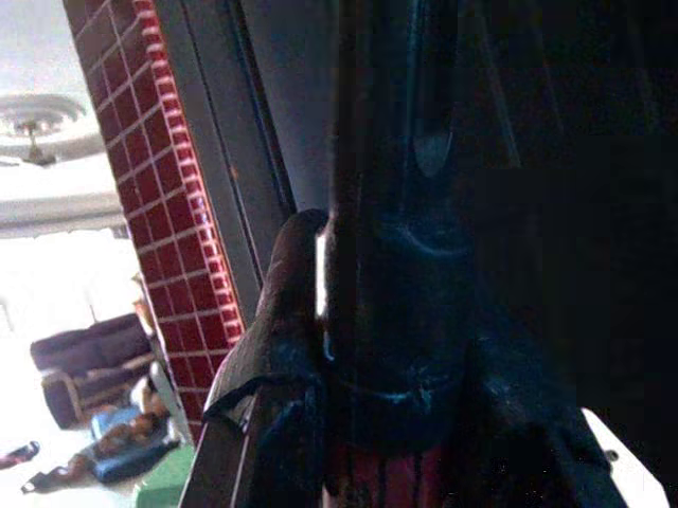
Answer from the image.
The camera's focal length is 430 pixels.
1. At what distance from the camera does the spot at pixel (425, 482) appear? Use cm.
6.3 cm
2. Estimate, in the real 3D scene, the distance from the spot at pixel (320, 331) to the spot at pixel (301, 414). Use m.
0.012 m
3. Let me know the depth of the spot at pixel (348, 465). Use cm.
6.3 cm
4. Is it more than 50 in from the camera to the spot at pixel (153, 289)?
no
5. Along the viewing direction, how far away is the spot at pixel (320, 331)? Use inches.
2.4 in
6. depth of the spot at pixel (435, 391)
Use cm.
5.8 cm
